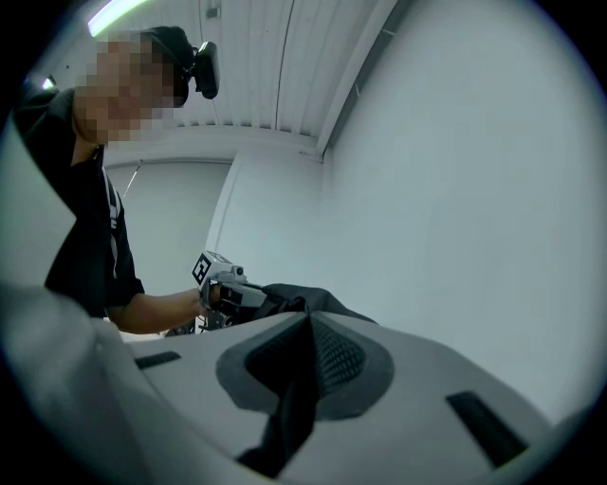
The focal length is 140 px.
(1) Out of the spot at pixel [347, 175] and the spot at pixel [277, 206], which one is the farther away?
Solution: the spot at pixel [277, 206]
(2) Range to the spot at pixel [212, 294]? Use cm.
Solution: ~24.1 centimeters
(3) Camera distance of the spot at pixel [396, 259]? Use cm.
Solution: ~48.5 centimeters
(4) camera to the spot at pixel [433, 256] distance pls
Use cm.
Solution: ~33.7 centimeters
(5) Is distance camera to the spot at pixel [223, 228] smaller than 200 centimeters?
Solution: yep
(6) I'd like the distance from the camera to the spot at pixel [269, 253]. Use cm.
Solution: ~119.0 centimeters
(7) What's the spatial distance between the spot at pixel [212, 294] and the spot at pixel [277, 206]? Use cm.
Solution: ~115.1 centimeters
(8) Quick check: how far is the spot at pixel [223, 228] from the spot at pixel [433, 256]? Use cm.
Solution: ~138.5 centimeters
